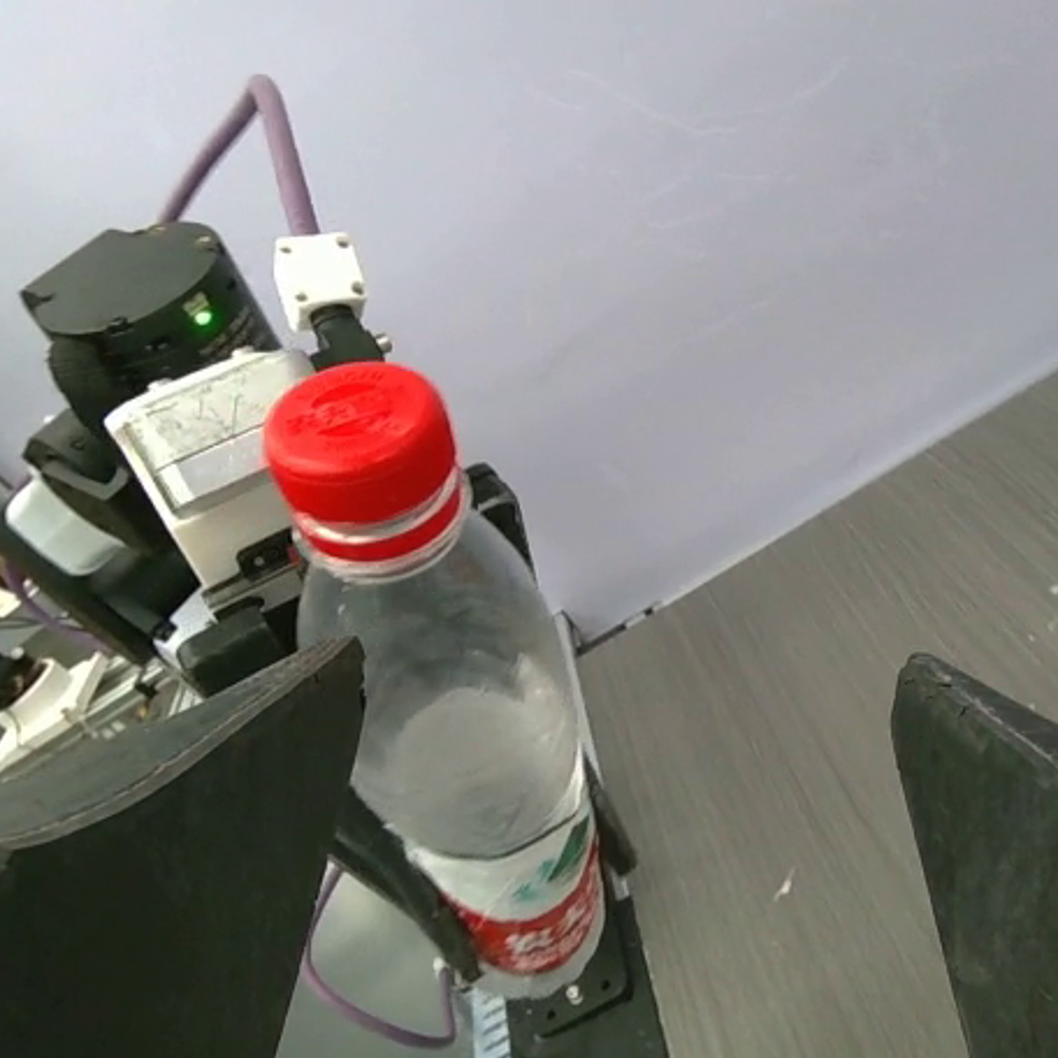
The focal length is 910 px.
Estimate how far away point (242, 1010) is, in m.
0.106
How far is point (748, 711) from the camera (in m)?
0.674
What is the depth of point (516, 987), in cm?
27.2
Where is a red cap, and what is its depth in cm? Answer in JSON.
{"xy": [360, 441], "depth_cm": 14.6}
